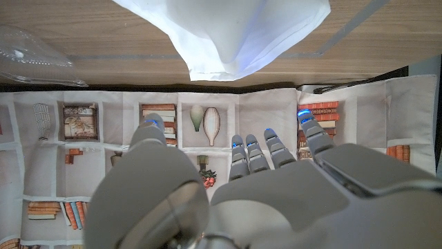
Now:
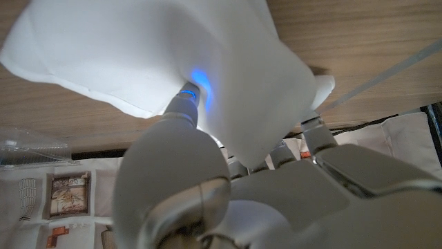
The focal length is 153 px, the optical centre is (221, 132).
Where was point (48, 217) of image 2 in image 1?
[64, 139]
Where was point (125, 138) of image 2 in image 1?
[126, 67]
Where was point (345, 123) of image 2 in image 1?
[347, 76]
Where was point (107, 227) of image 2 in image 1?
[115, 153]
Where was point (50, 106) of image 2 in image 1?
[50, 0]
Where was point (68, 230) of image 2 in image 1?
[82, 152]
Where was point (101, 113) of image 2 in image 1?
[100, 19]
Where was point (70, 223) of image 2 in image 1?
[83, 147]
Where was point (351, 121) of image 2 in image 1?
[354, 73]
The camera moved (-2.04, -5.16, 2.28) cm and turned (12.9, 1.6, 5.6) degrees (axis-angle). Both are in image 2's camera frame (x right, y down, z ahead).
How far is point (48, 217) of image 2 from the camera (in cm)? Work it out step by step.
In image 1: (64, 139)
Lens distortion: small, but non-square pixels can throw off triangulation
Depth by eye ≈ 52.0 cm
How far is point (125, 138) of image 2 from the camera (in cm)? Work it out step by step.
In image 1: (126, 67)
Lens distortion: small, but non-square pixels can throw off triangulation
Depth by eye ≈ 38.2 cm
